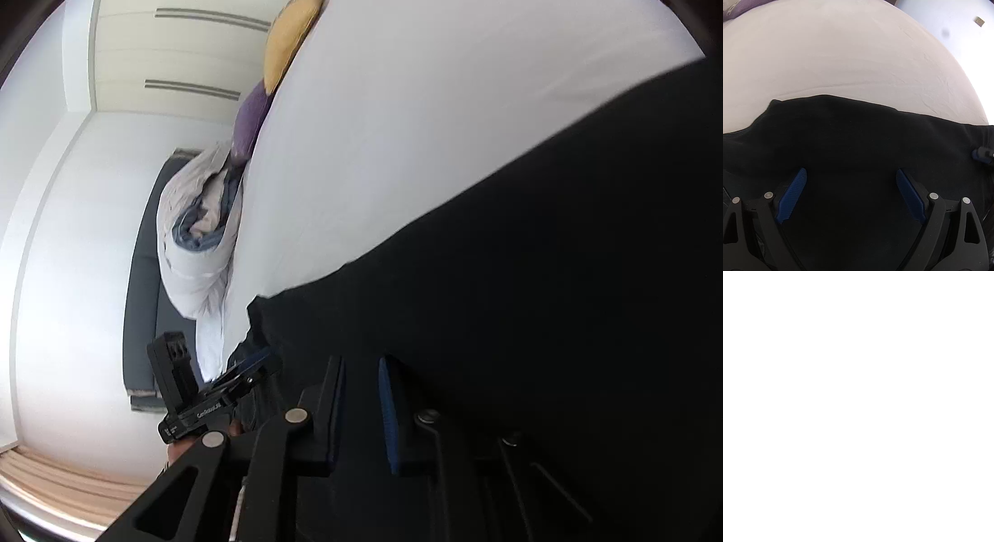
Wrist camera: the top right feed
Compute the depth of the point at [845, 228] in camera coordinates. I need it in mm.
About 110mm from the camera.
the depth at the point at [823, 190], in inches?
I'd estimate 4.9in.
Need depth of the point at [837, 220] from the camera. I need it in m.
That's 0.114m.
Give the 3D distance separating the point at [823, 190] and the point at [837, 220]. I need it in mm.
I'd say 38mm.
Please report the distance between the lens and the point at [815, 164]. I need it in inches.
Around 5.2in.
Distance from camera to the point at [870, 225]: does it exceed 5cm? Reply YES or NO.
YES
